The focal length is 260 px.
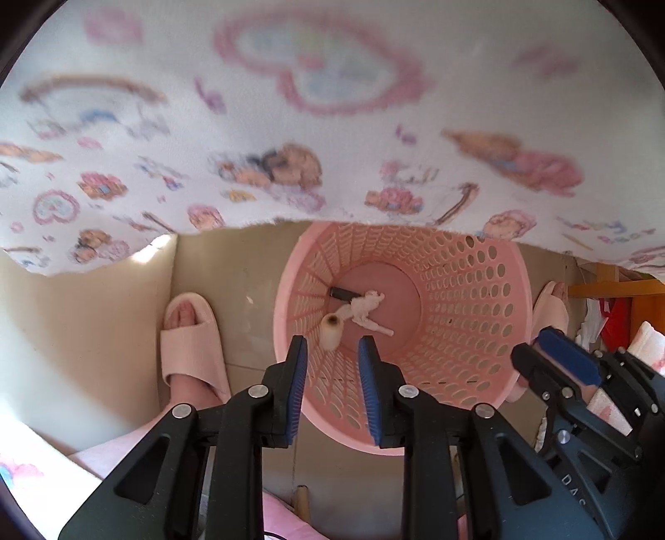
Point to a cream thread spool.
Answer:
(331, 332)

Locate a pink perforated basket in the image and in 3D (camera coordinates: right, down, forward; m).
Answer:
(466, 332), at (0.172, 0.071, 0.288)

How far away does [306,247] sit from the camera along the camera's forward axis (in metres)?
0.190

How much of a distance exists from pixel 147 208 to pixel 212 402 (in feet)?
1.072

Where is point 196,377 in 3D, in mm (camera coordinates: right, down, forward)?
(-204, 151, 326)

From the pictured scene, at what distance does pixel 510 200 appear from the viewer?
7.7 cm

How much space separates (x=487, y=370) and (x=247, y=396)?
25.3 centimetres

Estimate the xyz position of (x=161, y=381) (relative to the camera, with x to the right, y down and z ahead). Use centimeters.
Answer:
(-29.3, 18.1, 34.4)

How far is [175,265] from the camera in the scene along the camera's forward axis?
0.398 m

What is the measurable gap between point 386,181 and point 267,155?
0.041m

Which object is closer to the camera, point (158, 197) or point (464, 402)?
point (158, 197)

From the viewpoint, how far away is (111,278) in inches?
9.27

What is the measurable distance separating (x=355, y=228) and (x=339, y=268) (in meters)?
0.133

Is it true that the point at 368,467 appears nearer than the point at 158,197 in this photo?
No

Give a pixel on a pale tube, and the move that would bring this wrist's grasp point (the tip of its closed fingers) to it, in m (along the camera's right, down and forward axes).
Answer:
[380, 329], offset (0.080, 0.049, 0.267)

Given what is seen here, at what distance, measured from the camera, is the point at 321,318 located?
36.9 centimetres

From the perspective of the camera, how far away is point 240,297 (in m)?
0.399

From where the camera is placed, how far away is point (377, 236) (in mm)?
309

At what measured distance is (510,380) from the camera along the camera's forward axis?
0.187m

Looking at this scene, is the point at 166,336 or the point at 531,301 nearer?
the point at 531,301

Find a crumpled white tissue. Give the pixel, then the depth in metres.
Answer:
[368, 302], 0.386 metres
